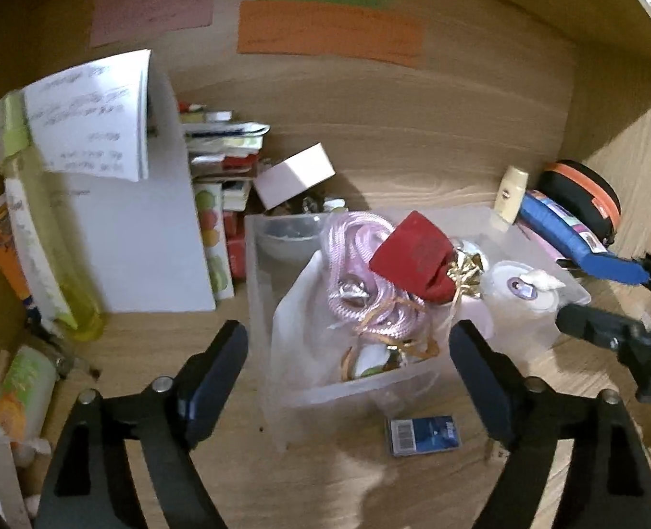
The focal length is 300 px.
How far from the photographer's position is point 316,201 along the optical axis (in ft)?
0.973

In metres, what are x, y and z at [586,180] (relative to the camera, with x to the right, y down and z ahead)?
(0.378, -0.117, 0.291)

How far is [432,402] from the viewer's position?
188mm

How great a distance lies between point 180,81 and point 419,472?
395 mm

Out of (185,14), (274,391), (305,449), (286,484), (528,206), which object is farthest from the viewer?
(528,206)

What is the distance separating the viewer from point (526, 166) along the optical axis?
38.7 cm

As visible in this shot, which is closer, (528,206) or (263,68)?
(263,68)

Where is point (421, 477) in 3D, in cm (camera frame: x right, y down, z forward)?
(5.7, 13.7, 14.5)

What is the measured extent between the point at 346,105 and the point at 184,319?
10.89 inches

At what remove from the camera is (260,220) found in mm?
236

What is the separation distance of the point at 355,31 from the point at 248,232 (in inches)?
9.49

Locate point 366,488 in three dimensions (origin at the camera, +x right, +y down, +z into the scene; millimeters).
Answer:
(21, 137, 141)

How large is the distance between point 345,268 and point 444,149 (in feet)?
0.876

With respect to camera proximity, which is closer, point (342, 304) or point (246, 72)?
point (342, 304)

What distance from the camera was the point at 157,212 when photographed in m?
0.193

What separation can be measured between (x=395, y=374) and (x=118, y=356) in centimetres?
22.3

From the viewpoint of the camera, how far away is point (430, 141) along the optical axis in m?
0.339

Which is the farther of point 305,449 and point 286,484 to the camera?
point 305,449

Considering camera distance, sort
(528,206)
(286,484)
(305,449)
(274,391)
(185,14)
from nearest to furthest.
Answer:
(274,391) < (286,484) < (305,449) < (185,14) < (528,206)

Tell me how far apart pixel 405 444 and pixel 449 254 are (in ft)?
0.441

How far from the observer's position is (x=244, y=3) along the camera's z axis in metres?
0.203

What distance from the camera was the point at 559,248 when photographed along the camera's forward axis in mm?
314

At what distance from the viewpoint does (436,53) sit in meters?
0.268
